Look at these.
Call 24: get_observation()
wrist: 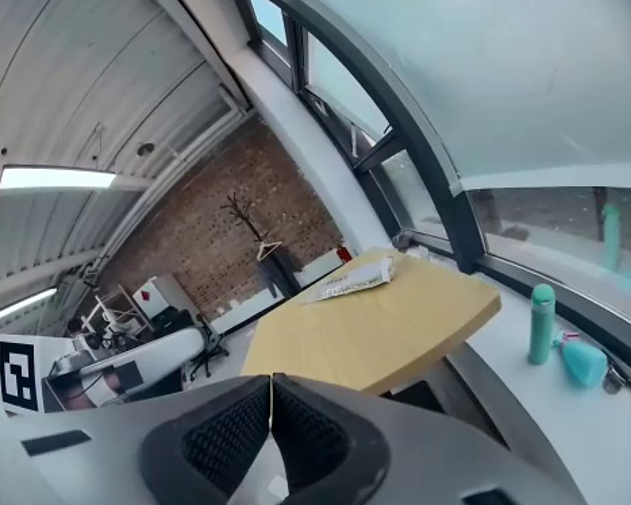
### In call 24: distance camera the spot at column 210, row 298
About 3.04 metres

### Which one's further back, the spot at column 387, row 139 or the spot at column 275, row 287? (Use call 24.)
The spot at column 275, row 287

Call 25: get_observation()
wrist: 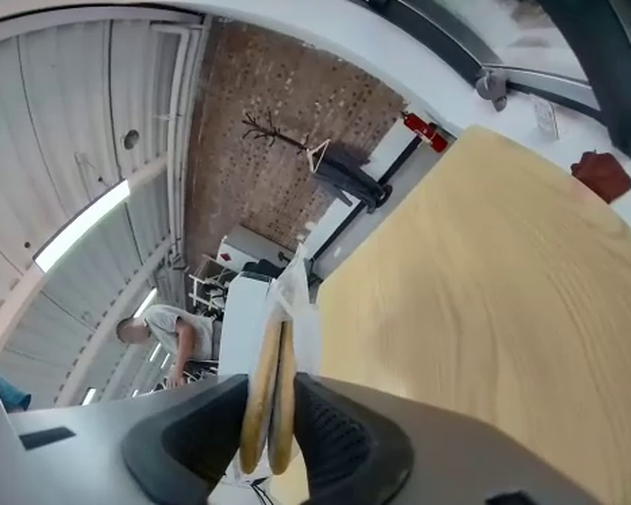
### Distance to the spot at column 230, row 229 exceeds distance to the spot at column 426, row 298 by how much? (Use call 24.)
About 2.46 metres

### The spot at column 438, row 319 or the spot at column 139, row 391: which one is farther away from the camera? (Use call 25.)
The spot at column 139, row 391

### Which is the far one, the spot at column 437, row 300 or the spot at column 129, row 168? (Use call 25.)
The spot at column 129, row 168

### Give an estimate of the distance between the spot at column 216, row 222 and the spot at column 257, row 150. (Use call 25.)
About 1.55 metres

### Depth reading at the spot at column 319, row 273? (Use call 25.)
About 3.10 metres

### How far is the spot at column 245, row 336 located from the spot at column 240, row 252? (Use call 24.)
About 1.27 metres

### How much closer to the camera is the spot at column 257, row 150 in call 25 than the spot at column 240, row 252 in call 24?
0.49 metres

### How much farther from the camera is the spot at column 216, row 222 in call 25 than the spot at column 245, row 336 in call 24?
0.62 metres

